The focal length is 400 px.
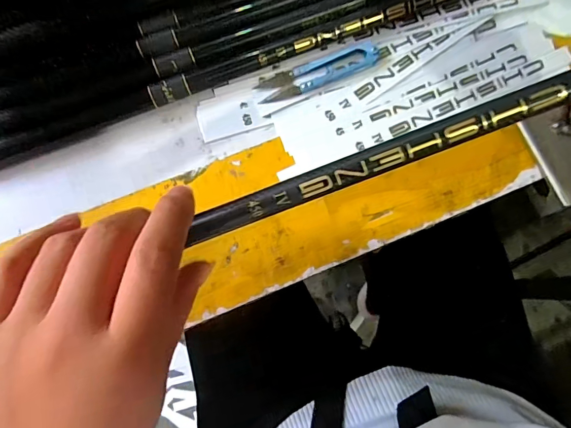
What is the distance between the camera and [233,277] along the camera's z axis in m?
0.297

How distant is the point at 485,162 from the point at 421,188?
0.055 m

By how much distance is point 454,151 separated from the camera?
312mm

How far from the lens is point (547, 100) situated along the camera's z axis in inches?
7.86

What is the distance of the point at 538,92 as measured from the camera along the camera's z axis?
198 mm

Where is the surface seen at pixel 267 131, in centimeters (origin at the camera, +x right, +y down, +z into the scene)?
(-1.4, -6.6, 31.9)

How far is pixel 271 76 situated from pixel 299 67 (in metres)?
0.024

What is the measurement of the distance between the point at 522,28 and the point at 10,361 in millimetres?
406

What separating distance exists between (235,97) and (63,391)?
0.245 m

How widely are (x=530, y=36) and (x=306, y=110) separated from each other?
7.73 inches

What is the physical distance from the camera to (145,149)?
1.050ft

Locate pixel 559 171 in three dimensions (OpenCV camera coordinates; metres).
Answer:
(0.212, -0.033, 0.308)

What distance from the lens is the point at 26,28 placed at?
1.116 feet

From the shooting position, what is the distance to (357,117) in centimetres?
31.8

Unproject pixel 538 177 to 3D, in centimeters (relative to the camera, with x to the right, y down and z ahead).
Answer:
(19.6, -2.8, 30.8)

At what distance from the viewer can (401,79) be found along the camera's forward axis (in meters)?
0.324

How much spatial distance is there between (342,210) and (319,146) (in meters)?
0.054

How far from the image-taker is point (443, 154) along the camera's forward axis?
0.313 m
